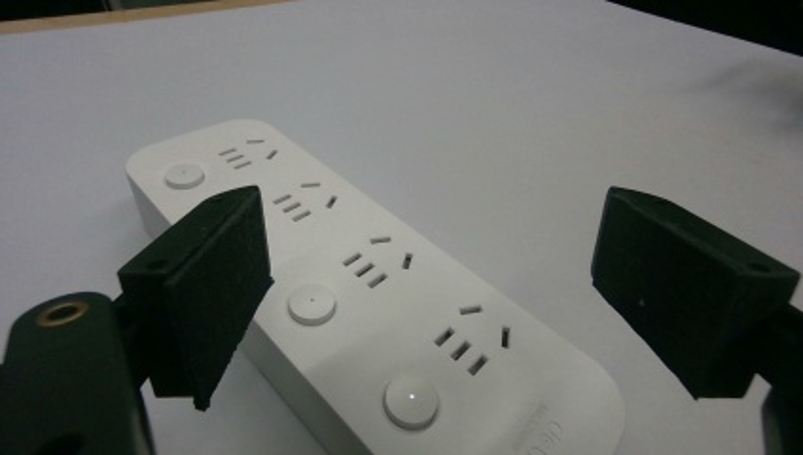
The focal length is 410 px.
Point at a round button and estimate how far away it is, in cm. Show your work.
Pixel: (411, 393)
Opposite edges: (385, 402), (438, 402)
Size in pixels = 438 − 385 = 53 px
Real size ≈ 1.4 cm
Distance = focal length × real size ÷ size in pixels = 410 × 1.4 ÷ 53 = 10.8 cm
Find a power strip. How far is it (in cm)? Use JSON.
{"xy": [411, 364], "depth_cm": 11.9}
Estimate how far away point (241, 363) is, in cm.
14.6
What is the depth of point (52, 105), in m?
0.26
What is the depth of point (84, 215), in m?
0.19
